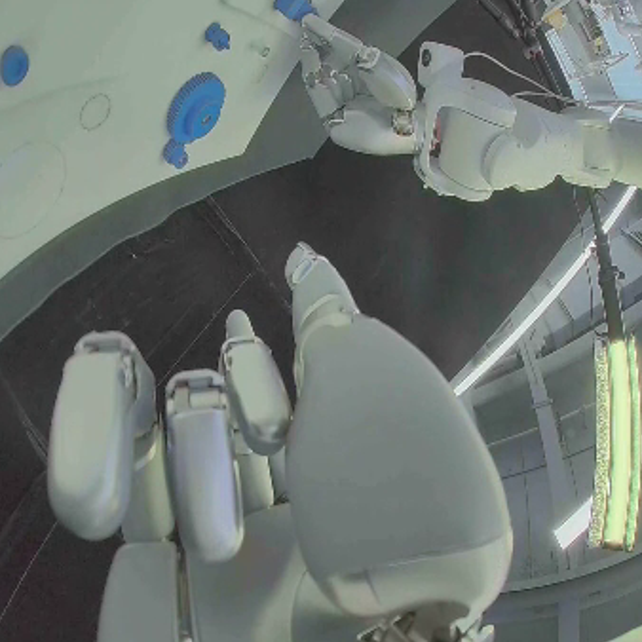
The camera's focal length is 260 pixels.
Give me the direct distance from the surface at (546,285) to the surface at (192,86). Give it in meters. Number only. 3.496
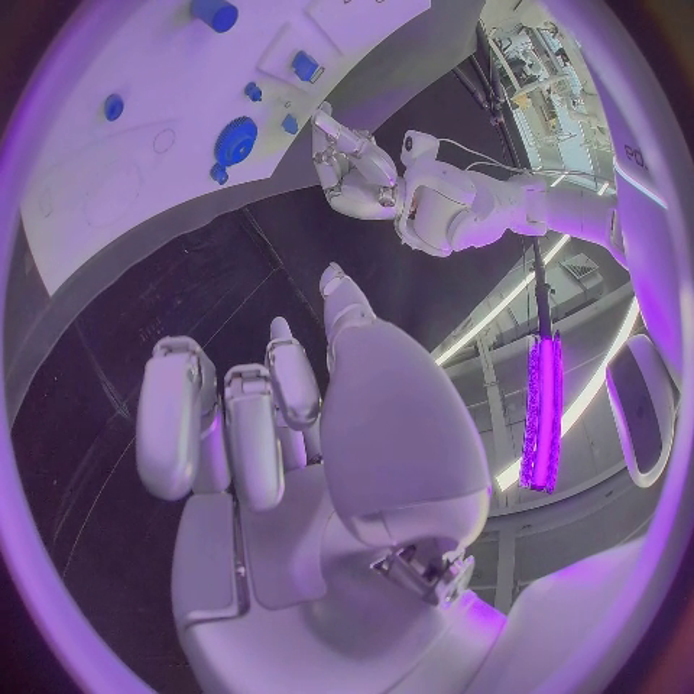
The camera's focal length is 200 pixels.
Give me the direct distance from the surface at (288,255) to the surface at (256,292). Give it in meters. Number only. 0.230
